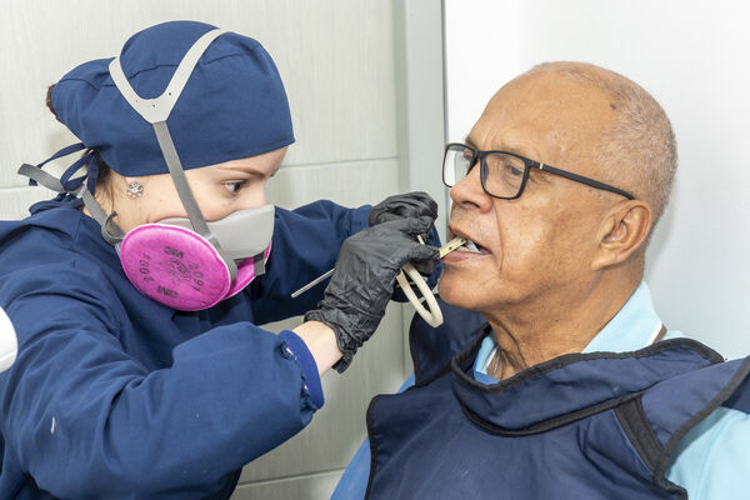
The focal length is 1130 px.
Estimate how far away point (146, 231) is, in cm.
99.6
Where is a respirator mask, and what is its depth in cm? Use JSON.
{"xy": [179, 241], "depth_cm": 99.9}
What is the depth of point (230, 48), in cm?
101.9
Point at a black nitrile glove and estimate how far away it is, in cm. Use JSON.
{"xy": [369, 280], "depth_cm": 97.8}
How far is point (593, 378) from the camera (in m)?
0.944
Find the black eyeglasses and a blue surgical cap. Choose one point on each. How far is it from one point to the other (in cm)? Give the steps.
Black eyeglasses: at (503, 170), depth ≈ 100.3 cm
Blue surgical cap: at (199, 114), depth ≈ 100.1 cm
Gap in the image plane ≈ 27.3 cm
Depth gap = 100.3 − 100.1 = 0.2 cm
Distance = √(gap in the image plane² + depth gap²) = √(27.3² + 0.2²) = 27.3 cm
